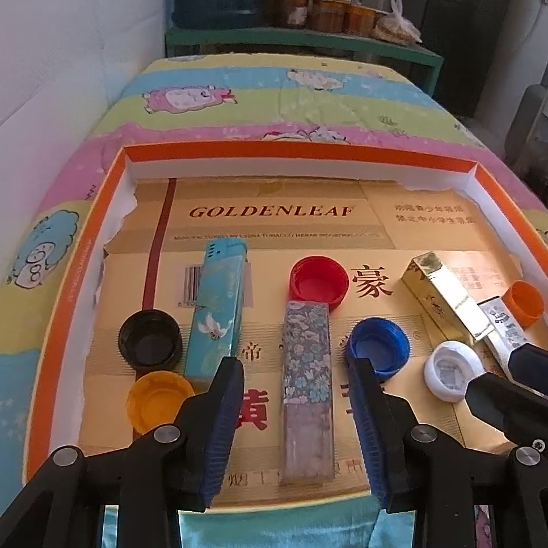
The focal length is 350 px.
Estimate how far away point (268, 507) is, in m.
0.113
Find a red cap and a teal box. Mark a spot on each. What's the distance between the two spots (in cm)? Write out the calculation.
Red cap: at (318, 281), depth ≈ 18.8 cm
Teal box: at (216, 308), depth ≈ 16.2 cm
Offset in the image plane ≈ 5.1 cm
Depth offset = 18.8 - 16.2 = 2.6 cm
Total distance = √(offset in the image plane² + depth offset²) = √(5.1² + 2.6²) = 5.7 cm
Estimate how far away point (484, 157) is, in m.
0.375
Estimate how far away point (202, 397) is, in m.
0.095
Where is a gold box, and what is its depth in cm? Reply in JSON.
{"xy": [447, 300], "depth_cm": 17.7}
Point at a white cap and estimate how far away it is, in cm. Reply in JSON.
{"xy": [451, 370], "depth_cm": 16.2}
